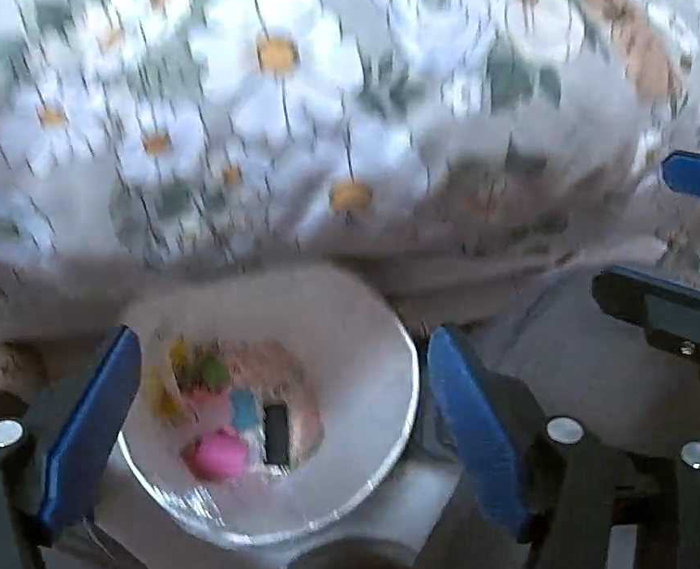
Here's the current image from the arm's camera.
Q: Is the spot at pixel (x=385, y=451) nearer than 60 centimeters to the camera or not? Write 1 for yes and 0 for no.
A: 1
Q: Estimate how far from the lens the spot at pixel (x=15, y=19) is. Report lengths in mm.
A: roughly 157 millimeters
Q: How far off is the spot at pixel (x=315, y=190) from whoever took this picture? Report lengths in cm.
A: roughly 23.7 centimeters
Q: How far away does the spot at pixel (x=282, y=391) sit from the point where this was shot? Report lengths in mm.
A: roughly 651 millimeters
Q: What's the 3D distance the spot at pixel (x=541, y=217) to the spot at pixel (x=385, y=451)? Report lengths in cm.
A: roughly 22.3 centimeters
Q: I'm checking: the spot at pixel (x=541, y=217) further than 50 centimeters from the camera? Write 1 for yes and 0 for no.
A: 0
